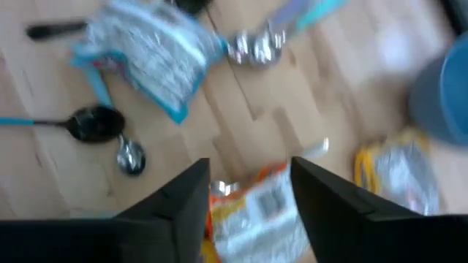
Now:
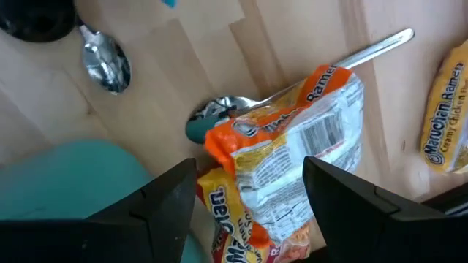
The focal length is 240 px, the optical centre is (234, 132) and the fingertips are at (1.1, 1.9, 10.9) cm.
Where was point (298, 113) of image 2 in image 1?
[255, 186]
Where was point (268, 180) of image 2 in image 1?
[234, 233]
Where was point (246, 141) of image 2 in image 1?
[218, 201]
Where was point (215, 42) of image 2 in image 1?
[202, 147]
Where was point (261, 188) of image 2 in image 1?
[230, 239]
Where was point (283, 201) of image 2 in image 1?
[248, 255]
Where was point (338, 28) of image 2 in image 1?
[280, 140]
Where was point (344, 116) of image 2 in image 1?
[285, 189]
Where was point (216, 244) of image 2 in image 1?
out of view
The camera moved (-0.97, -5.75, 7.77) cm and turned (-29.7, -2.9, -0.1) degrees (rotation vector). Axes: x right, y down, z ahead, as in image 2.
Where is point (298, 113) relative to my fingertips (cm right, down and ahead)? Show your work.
Same point in image 1: (255, 186)
Lens distortion: small
Corrected for the turn = (255, 186) rotated by (29.7, 2.9, 0.1) degrees = (268, 59)
Shift in y = 59 − 113 = -54 px
Pixels from centre = 59 − 132 = -73 px
Depth = (focal length × move down − pixels from centre × move ahead) ÷ shift = (240 × (-5.75) − (-73) × 7.77) ÷ (-54) = (-1380 − (-567.21)) ÷ (-54) = -812.79 ÷ (-54) = 15.1 cm
Right of the camera = (x − centre x) × depth ÷ focal length = (298 − 234) × 15.1 ÷ 240 = 4.0 cm
Down from the camera = (y − centre y) × depth ÷ focal length = (113 − 132) × 15.1 ÷ 240 = -1.2 cm
From the fingertips = (right, down, depth) − fingertips = (4.0, -1.2, 15.1) − (1.1, 1.9, 10.9) = (2.9, -3.1, 4.2) cm
Between the fingers? no
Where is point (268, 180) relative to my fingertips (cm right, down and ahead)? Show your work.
Same point in image 1: (234, 233)
Lens distortion: small
Corrected for the turn = (234, 233) rotated by (29.7, 2.9, 0.1) degrees = (246, 103)
Shift in y = 103 − 180 = -77 px
Pixels from centre = 103 − 132 = -29 px
Depth = (focal length × move down − pixels from centre × move ahead) ÷ shift = (240 × (-5.75) − (-29) × 7.77) ÷ (-77) = (-1380 − (-225.33)) ÷ (-77) = -1154.67 ÷ (-77) = 15.0 cm
Right of the camera = (x − centre x) × depth ÷ focal length = (268 − 234) × 15.0 ÷ 240 = 2.1 cm
Down from the camera = (y − centre y) × depth ÷ focal length = (180 − 132) × 15.0 ÷ 240 = 3.0 cm
From the fingertips = (right, down, depth) − fingertips = (2.1, 3.0, 15.0) − (1.1, 1.9, 10.9) = (1.0, 1.1, 4.1) cm
Between the fingers? no
